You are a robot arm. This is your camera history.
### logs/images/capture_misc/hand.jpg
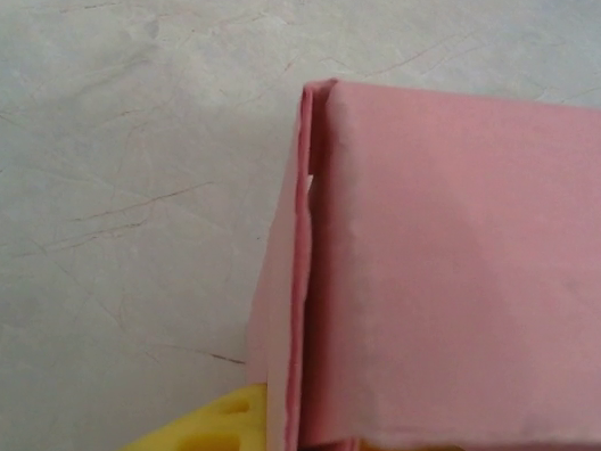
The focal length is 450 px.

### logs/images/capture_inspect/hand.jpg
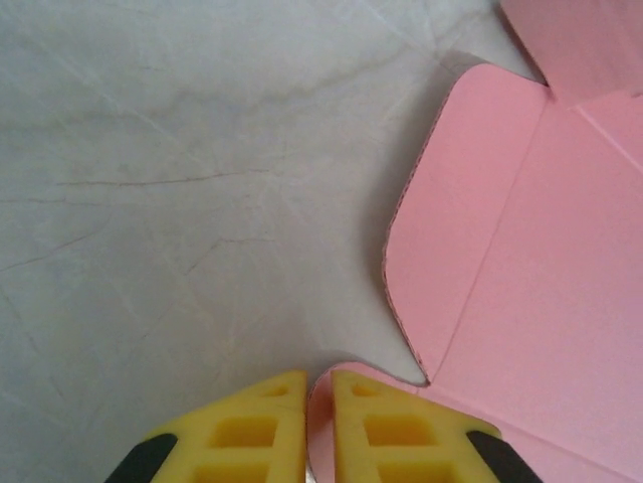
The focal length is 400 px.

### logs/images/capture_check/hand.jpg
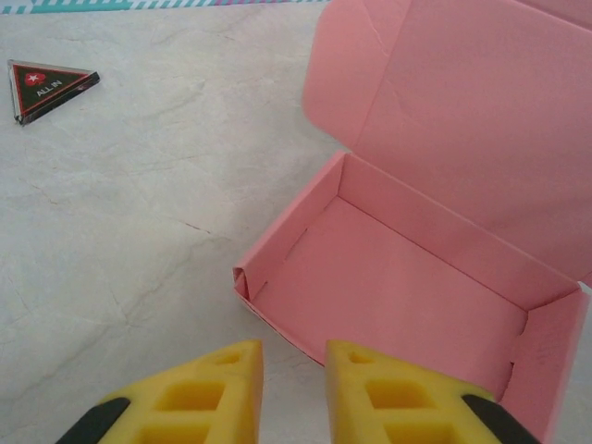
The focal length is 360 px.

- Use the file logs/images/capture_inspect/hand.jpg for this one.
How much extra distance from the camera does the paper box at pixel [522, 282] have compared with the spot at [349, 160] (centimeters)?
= 2.4
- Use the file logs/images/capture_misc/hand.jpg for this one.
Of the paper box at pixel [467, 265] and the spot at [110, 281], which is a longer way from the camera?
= spot at [110, 281]
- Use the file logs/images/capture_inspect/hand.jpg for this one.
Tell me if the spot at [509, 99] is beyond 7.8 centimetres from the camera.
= Yes
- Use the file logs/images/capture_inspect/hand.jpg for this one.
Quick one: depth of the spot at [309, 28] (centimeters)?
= 9.4
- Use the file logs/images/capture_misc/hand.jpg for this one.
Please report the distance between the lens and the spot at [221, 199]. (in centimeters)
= 15.5
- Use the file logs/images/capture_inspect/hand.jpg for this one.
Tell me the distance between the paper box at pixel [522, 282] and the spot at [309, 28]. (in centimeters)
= 9.7
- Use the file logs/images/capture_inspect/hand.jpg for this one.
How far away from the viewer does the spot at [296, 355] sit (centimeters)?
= 9.5
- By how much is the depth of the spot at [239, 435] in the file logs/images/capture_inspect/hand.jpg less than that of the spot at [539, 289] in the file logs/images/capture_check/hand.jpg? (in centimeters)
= 13.3
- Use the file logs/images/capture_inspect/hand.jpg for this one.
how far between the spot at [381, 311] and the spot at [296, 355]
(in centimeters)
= 2.5
